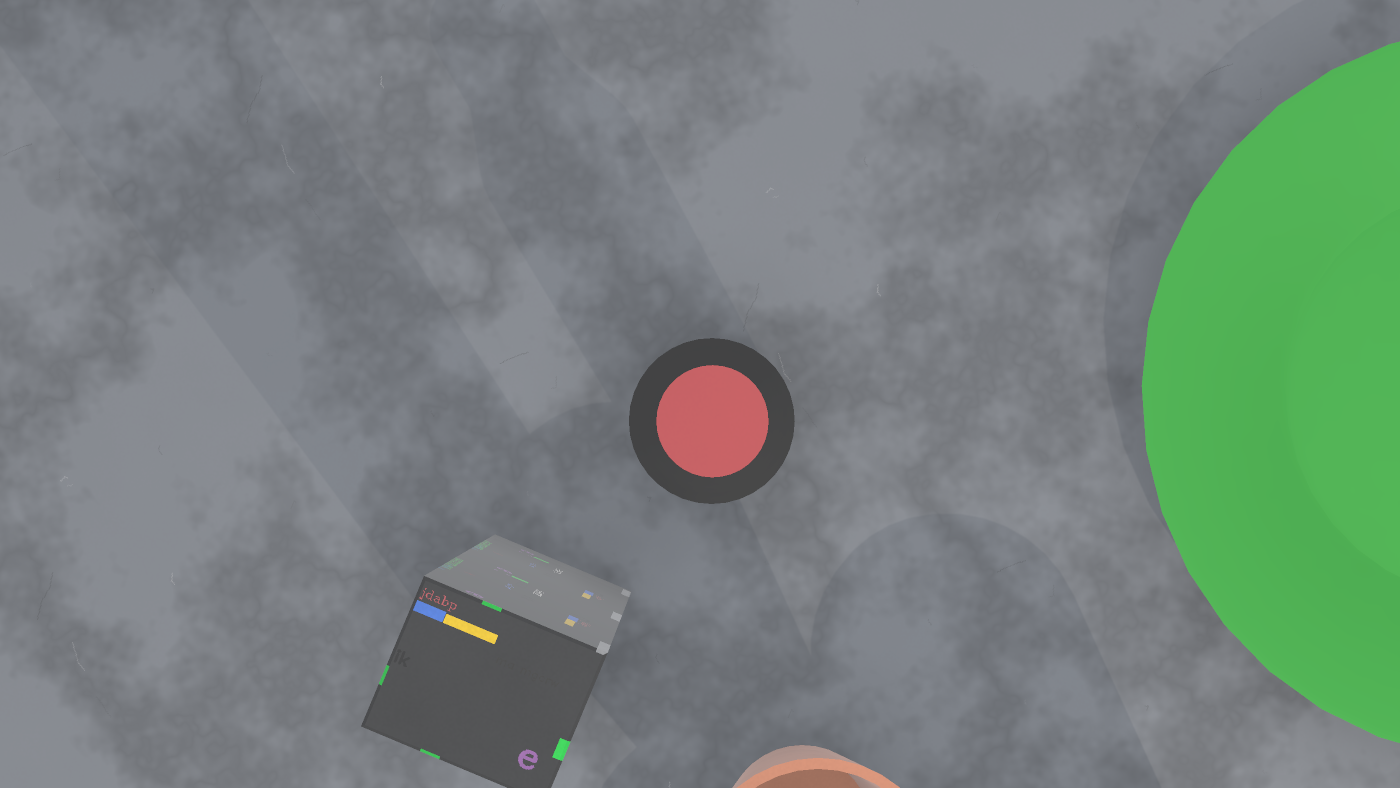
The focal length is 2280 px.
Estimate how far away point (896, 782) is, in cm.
71.4
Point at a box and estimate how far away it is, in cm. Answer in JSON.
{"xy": [498, 662], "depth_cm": 52.8}
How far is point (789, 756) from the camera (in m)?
0.646
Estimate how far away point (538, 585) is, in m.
0.614
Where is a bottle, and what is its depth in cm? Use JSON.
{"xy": [711, 421], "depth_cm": 60.9}
